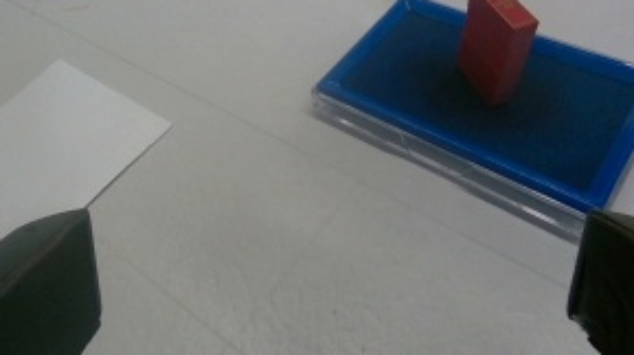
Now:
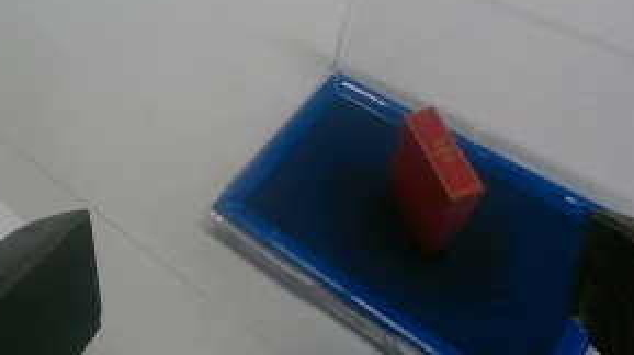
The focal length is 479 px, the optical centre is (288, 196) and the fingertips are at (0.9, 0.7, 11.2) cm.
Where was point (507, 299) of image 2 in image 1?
[561, 131]
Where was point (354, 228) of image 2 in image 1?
[430, 93]
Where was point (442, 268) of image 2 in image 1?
[505, 116]
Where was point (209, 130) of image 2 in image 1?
[302, 47]
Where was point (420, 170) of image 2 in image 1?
[485, 23]
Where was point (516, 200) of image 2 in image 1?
[562, 68]
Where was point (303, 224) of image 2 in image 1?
[390, 92]
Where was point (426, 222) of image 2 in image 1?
[491, 71]
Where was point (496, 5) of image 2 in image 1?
out of view
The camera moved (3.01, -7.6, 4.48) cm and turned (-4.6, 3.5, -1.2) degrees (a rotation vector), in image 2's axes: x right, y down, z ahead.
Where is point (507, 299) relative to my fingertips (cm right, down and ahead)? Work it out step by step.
Match in image 1: (561, 131)
Lens distortion: small
Corrected for the turn = (561, 131) rotated by (4.6, -3.5, 1.2) degrees = (528, 99)
Disparity in y = 99 - 299 = -200 px
Pixels from centre = 99 - 196 = -97 px
Depth = (focal length * move down - pixels from centre * move ahead) / disparity = (479 * (-7.6) - (-97) * 4.48) / (-200) = (-3640.4 - (-434.56)) / (-200) = -3205.84 / (-200) = 16.0 cm
Right of the camera = (x - centre x) * depth / focal length = (507 - 288) * 16.0 / 479 = 7.3 cm
Down from the camera = (y - centre y) * depth / focal length = (299 - 196) * 16.0 / 479 = 3.4 cm
Offset = (right, down, depth) - fingertips = (7.3, 3.4, 16.0) - (0.9, 0.7, 11.2) = (6.4, 2.7, 4.8) cm
Between the fingers? no
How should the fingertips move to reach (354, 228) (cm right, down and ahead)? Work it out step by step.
Match in image 1: (430, 93)
Lens distortion: small
Corrected for the turn = (430, 93) rotated by (4.6, -3.5, 1.2) degrees = (404, 57)
Disparity in y = 57 - 228 = -171 px
Pixels from centre = 57 - 196 = -139 px
Depth = (focal length * move down - pixels from centre * move ahead) / disparity = (479 * (-7.6) - (-139) * 4.48) / (-171) = (-3640.4 - (-622.72)) / (-171) = -3017.68 / (-171) = 17.6 cm
Right of the camera = (x - centre x) * depth / focal length = (354 - 288) * 17.6 / 479 = 2.4 cm
Down from the camera = (y - centre y) * depth / focal length = (228 - 196) * 17.6 / 479 = 1.2 cm
Offset = (right, down, depth) - fingertips = (2.4, 1.2, 17.6) - (0.9, 0.7, 11.2) = (1.5, 0.5, 6.4) cm
Between the fingers? no
